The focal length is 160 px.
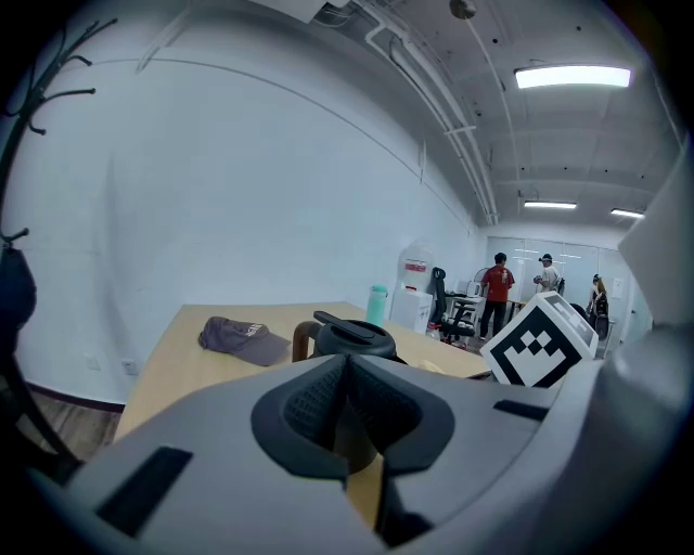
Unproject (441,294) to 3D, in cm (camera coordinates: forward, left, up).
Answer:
(209.4, -131.8, -27.0)

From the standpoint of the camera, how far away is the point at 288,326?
67.7cm

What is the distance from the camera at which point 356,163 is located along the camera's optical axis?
3.753 feet

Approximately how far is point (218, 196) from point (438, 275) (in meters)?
2.47

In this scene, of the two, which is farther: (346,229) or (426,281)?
(426,281)

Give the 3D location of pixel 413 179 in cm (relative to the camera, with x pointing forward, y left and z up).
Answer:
(160.8, -74.3, 106.1)

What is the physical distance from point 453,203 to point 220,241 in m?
3.13

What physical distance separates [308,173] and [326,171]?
142mm

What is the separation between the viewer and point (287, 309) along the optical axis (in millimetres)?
904

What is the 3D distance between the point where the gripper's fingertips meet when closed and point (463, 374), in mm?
565

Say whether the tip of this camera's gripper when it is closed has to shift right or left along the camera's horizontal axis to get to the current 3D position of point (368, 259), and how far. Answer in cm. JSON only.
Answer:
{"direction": "right", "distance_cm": 17.1}

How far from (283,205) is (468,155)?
2.65m

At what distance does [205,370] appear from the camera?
314 mm

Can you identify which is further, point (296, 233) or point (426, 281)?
point (426, 281)

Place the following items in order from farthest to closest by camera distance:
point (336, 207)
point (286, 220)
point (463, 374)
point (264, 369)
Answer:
point (336, 207) > point (286, 220) > point (463, 374) > point (264, 369)

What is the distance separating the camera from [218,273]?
743mm

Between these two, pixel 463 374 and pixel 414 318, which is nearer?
pixel 463 374

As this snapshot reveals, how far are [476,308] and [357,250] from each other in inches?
82.81

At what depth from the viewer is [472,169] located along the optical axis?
1.90m

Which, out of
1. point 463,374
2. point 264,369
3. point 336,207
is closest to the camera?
point 264,369

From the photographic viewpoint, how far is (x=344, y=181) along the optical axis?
1109mm

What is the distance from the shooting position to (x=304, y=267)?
40.78 inches

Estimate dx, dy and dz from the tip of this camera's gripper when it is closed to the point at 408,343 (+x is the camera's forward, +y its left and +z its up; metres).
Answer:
(0.537, -0.253, -0.237)

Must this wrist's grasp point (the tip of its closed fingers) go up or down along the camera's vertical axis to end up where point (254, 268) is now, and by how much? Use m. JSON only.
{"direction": "up", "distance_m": 0.090}

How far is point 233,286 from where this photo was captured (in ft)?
2.62

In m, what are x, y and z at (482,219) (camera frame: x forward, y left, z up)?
(3.569, -3.621, 1.486)

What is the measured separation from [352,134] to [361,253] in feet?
3.19
